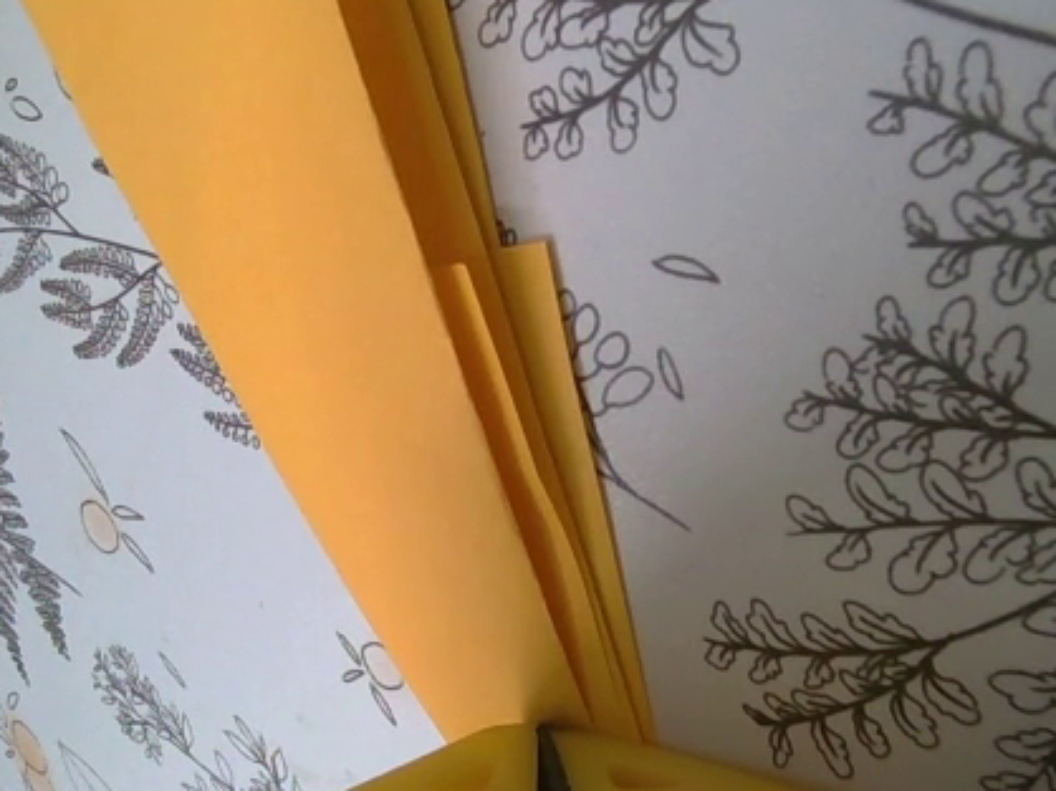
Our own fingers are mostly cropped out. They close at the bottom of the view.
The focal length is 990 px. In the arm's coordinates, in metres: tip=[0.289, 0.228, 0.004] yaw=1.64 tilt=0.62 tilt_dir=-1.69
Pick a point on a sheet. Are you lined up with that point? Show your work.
Sheet: pixel (915, 114)
Going straight down, the gripper lands at: (563, 766)
Offset right in the image ≈ 0.027 m
Offset up in the image ≈ 0.060 m
Image right, in the arm's axes = (cos(yaw), sin(yaw)) = (cos(1.64), sin(1.64)) = (-0.069, 0.998)
Image up, in the arm's axes = (-sin(yaw), cos(yaw)) = (-0.998, -0.069)
Move = offset right × image right + offset up × image up = 0.027 × (-0.069, 0.998) + 0.060 × (-0.998, -0.069) = (-0.062, 0.023) m
Target = tip + move = (0.289, 0.228) + (-0.062, 0.023) = (0.227, 0.251) m
Length of the move = √((-0.062)² + 0.023²) = 0.066 m
Lined up (within 0.02 m)? 0.066 ≥ 0.02, so no
